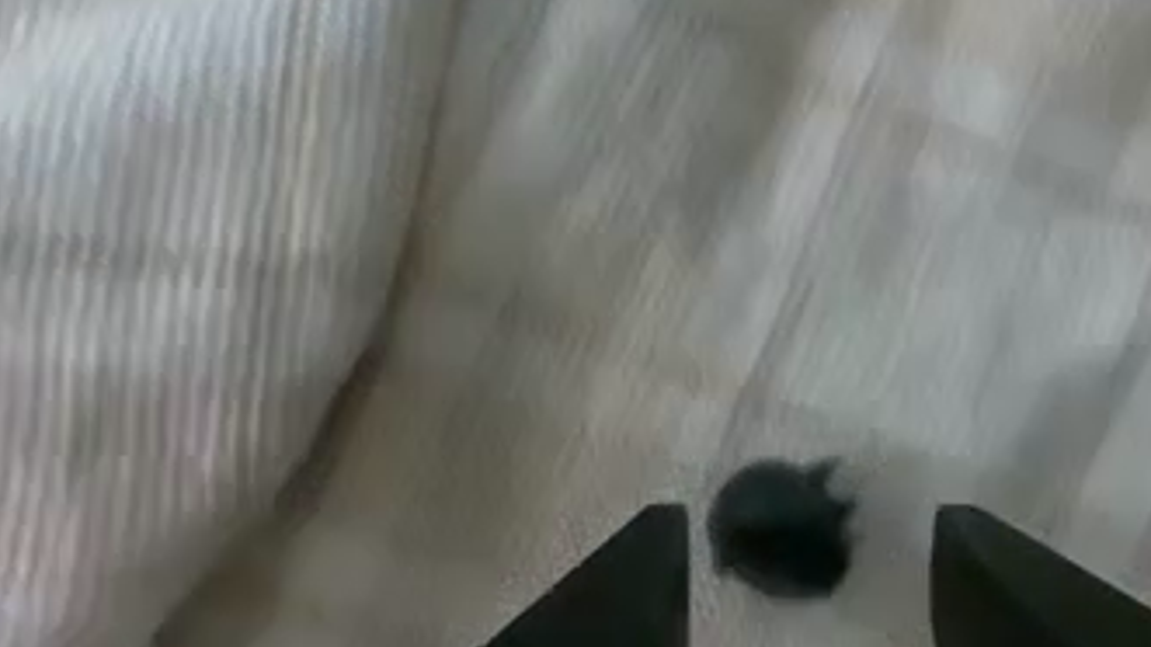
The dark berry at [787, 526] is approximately 1.5 cm in width.
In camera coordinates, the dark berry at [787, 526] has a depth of 11.7 cm.
